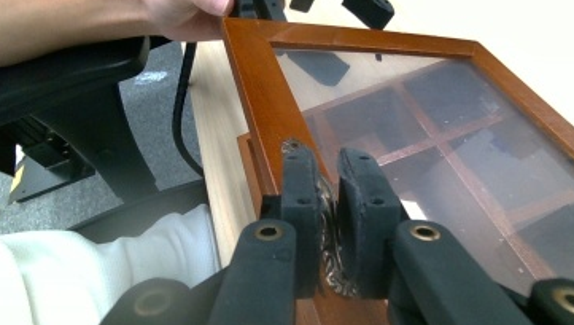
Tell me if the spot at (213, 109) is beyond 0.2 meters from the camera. Yes
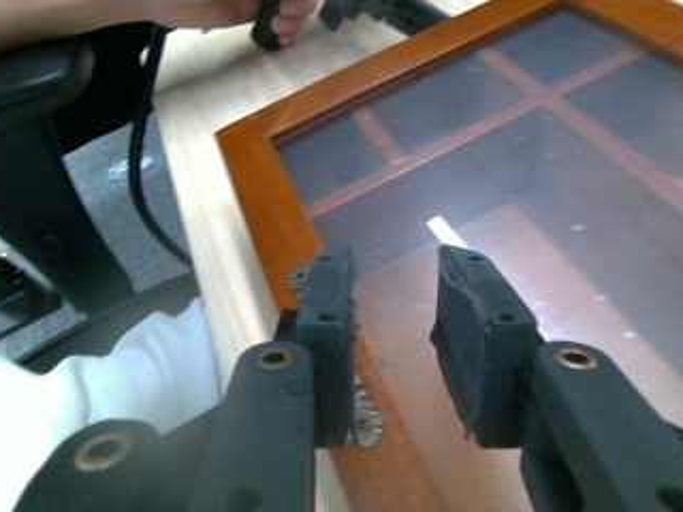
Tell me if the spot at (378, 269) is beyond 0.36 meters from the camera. No
